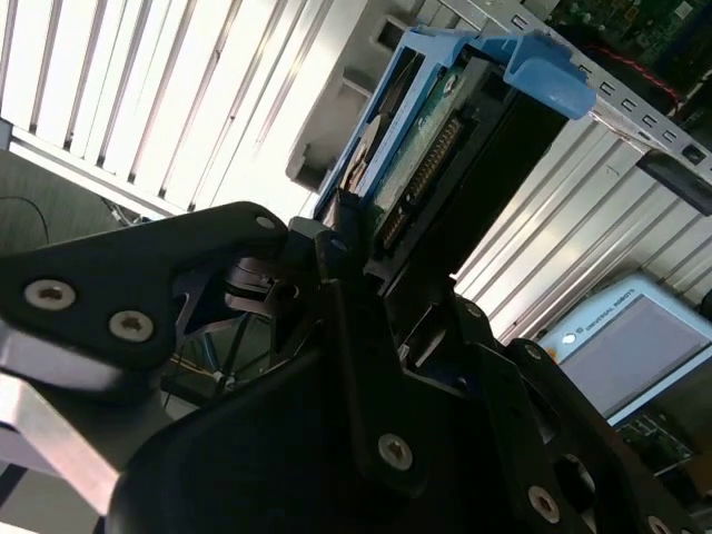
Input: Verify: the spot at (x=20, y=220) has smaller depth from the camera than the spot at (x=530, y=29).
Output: No.
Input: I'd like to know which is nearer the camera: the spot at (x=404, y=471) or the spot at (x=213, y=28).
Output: The spot at (x=404, y=471) is closer to the camera.
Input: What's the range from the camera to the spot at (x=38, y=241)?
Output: Close to 1.568 m.
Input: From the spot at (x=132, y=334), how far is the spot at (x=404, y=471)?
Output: Just about 0.046 m.
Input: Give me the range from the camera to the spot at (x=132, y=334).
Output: 0.067 m from the camera.
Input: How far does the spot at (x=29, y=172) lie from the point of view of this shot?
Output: The camera is 1.442 m from the spot at (x=29, y=172).
